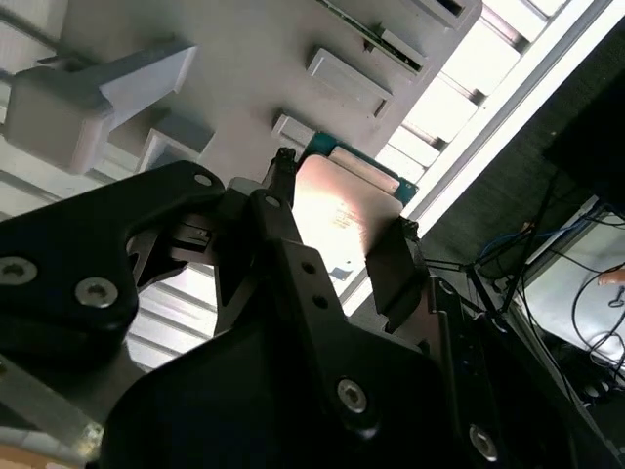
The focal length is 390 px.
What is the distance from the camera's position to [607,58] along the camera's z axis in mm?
1010

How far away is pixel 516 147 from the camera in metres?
1.147

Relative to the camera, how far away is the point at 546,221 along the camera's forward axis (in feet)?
4.083

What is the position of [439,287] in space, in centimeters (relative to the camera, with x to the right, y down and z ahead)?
(3.9, 1.6, 11.6)

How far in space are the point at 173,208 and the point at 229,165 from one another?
0.667 ft

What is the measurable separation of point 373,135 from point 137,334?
30.7 centimetres

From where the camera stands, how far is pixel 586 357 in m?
1.534

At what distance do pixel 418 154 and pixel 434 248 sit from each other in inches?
44.55

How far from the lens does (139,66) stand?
177 millimetres

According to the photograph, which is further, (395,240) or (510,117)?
(510,117)

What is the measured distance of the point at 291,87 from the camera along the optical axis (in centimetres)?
25.8

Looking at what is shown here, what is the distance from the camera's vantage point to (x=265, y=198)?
107mm

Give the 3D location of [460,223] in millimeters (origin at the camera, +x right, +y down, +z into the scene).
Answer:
(502, -32, 1298)

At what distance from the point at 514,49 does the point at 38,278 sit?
0.289 m

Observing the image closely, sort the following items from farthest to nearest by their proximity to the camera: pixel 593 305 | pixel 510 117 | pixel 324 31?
pixel 593 305 > pixel 510 117 > pixel 324 31

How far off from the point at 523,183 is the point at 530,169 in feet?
0.157

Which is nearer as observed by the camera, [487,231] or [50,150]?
[50,150]

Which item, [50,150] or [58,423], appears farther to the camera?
[50,150]

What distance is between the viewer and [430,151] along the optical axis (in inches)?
11.34

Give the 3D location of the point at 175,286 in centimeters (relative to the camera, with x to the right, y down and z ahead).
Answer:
(-12.6, 5.0, 36.0)

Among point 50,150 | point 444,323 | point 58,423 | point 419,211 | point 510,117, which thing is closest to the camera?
point 58,423

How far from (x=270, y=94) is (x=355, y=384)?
231mm

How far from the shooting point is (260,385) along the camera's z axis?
66mm
